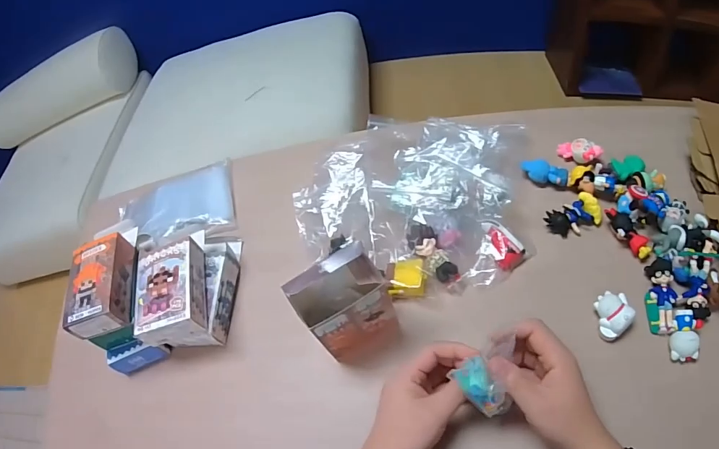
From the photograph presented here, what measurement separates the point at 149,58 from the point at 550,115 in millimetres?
2051

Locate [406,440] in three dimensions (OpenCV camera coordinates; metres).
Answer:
(0.039, 0.179, 0.339)

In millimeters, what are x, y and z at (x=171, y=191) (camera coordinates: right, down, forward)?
(-297, -62, 666)

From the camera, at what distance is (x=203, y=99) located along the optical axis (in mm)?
1523

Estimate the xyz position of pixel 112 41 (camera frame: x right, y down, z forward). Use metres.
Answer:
(-1.098, -0.888, 1.682)

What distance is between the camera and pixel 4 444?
129.8 centimetres

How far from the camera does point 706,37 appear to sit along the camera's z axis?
4.602ft

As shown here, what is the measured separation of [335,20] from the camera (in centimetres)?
167.5

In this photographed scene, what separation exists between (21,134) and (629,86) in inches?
116.03

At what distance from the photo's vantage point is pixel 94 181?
158.3cm

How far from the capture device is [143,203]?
0.67 meters

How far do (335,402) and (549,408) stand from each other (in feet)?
0.74

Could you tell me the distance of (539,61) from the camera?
186.0 cm

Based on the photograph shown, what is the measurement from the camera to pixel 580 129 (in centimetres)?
61.8

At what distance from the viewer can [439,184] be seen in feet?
1.68

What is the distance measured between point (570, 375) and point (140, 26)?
2.37 m
